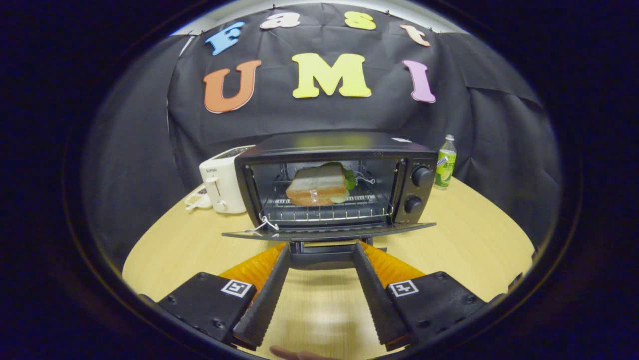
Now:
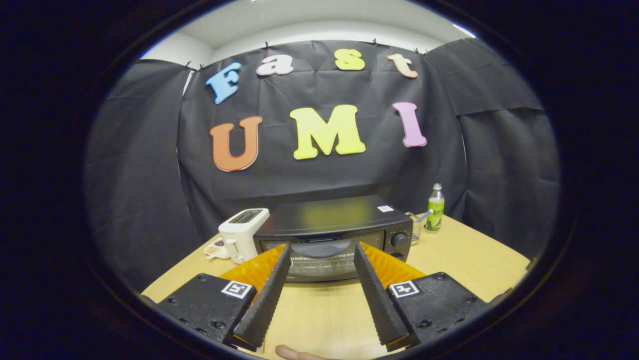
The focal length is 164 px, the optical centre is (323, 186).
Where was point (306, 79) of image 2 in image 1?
[313, 32]
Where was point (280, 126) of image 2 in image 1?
[280, 68]
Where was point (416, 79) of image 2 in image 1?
[428, 48]
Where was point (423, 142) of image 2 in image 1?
[432, 99]
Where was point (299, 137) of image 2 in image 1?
[300, 78]
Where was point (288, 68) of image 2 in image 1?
[294, 23]
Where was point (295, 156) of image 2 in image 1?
[294, 95]
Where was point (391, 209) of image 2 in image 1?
[408, 141]
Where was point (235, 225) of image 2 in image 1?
[219, 160]
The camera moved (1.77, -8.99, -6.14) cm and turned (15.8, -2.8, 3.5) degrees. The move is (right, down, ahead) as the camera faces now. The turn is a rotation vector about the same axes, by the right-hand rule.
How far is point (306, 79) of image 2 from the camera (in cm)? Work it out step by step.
Same point in image 1: (313, 32)
Lens distortion: too large to triangulate
Depth by eye ~ 77.7 cm
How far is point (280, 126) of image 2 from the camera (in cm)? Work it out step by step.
Same point in image 1: (280, 68)
Lens distortion: too large to triangulate
Depth by eye ~ 76.8 cm
